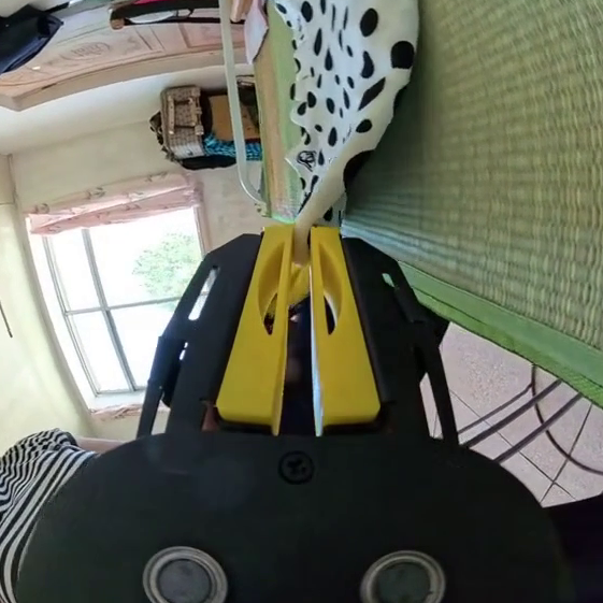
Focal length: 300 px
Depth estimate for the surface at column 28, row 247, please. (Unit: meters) ~2.77m
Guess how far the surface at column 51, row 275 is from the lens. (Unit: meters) ~3.09m
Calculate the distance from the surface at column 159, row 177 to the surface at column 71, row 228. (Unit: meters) ~1.23m
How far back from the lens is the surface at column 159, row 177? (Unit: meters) ~2.73m
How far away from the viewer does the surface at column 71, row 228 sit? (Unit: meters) ~2.74m
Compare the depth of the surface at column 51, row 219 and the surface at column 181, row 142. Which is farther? The surface at column 51, row 219
